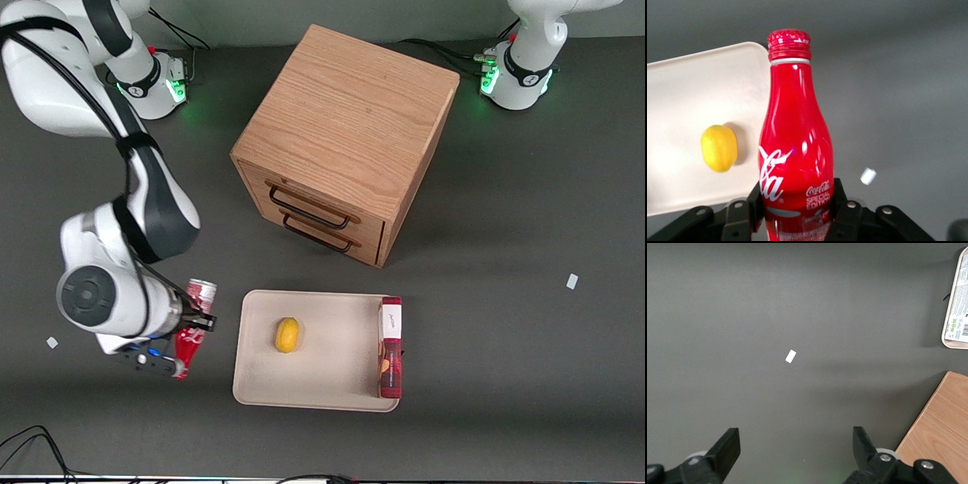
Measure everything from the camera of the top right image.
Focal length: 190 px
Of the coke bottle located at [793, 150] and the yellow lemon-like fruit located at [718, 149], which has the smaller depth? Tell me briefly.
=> Going with the coke bottle.
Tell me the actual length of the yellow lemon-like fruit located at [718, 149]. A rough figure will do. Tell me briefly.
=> It comes to about 8 cm.
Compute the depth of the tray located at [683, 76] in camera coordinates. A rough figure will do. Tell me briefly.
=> 32 cm, roughly.
